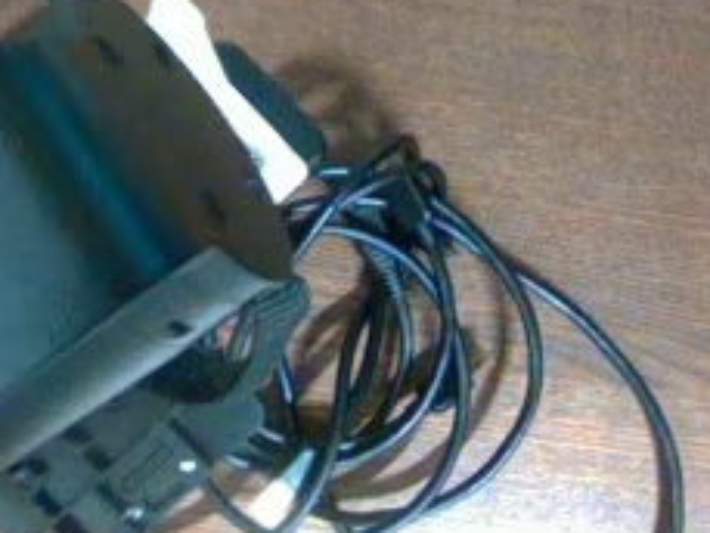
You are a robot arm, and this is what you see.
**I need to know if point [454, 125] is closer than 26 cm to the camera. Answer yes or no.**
No

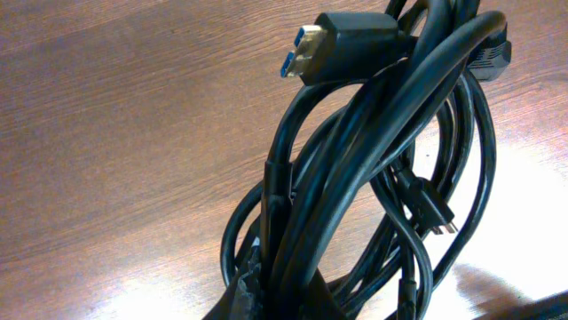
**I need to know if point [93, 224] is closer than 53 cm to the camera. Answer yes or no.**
Yes

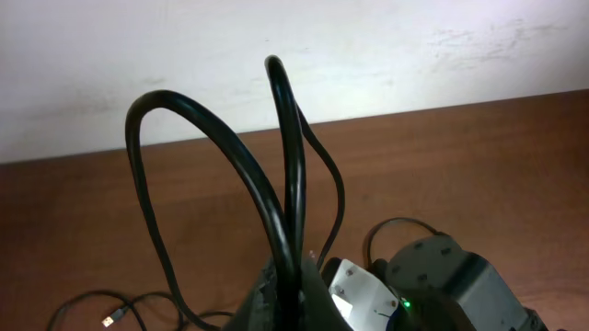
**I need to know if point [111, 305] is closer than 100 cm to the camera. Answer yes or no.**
Yes

